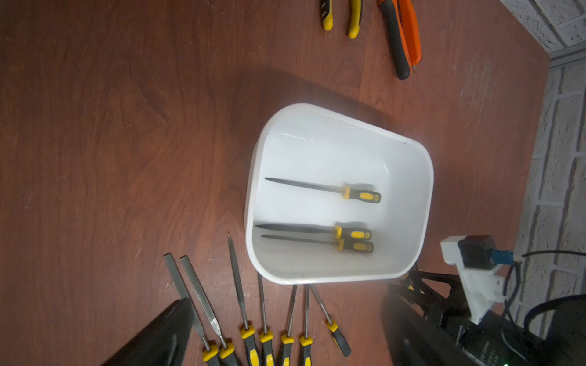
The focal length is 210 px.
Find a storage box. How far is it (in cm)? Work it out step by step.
Pixel: (317, 109)
Edges: (326, 282), (350, 117)
Size in the image = √((350 - 326)² + (282 - 117)²) = 167 px
True size ≈ 16.6 cm
Distance from the camera = focal length · true size / size in the image = 210 · 16.6 / 167 = 20.9 cm
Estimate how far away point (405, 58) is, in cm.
29.9
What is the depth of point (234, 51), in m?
0.226
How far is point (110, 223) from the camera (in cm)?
19.5
